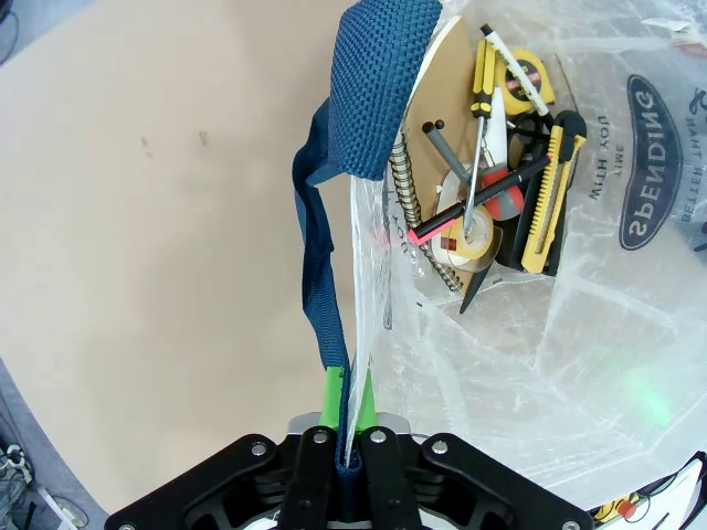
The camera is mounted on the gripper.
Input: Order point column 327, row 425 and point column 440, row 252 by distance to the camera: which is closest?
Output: point column 327, row 425
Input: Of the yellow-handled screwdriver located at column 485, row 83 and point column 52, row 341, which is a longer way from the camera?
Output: point column 52, row 341
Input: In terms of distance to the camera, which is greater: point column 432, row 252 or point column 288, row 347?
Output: point column 288, row 347
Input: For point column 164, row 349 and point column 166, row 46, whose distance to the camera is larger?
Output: point column 164, row 349
